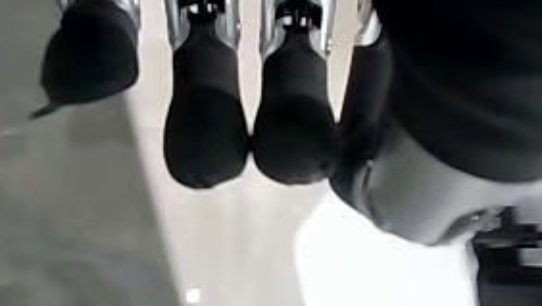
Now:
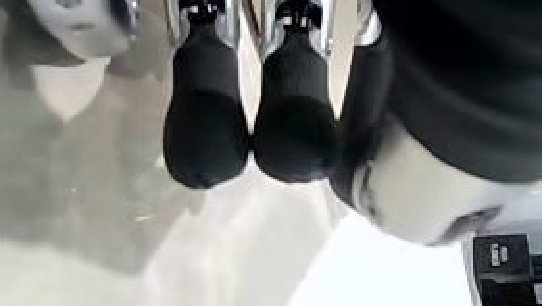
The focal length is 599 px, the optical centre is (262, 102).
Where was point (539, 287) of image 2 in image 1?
[523, 252]
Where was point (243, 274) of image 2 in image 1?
[271, 210]
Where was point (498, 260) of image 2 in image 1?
[489, 228]
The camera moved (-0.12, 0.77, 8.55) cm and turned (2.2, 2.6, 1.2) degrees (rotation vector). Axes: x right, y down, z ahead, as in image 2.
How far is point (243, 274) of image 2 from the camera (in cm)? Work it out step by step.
Same point in image 1: (271, 210)
Lens distortion: small
Corrected for the turn = (271, 210) rotated by (-2.2, -2.6, -1.2) degrees = (246, 234)
Shift in y = 234 − 274 = -40 px
Pixels from centre = 234 − 102 = 132 px
Depth = (focal length × move down − pixels from centre × move ahead) ÷ shift = (599 × 0.77 − 132 × 8.55) ÷ (-40) = (461.23 − 1128.6) ÷ (-40) = -667.37 ÷ (-40) = 16.7 cm
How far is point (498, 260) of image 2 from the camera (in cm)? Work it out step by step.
Same point in image 1: (489, 228)
Lens distortion: small
Corrected for the turn = (489, 228) rotated by (-2.2, -2.6, -1.2) degrees = (463, 246)
Shift in x = 463 − 498 = -35 px
Pixels from centre = 463 − 262 = 201 px
Depth = (focal length × move right − pixels from centre × move ahead) ÷ shift = (599 × (-0.12) − 201 × 8.55) ÷ (-35) = (-71.88 − 1718.55) ÷ (-35) = -1790.43 ÷ (-35) = 51.2 cm
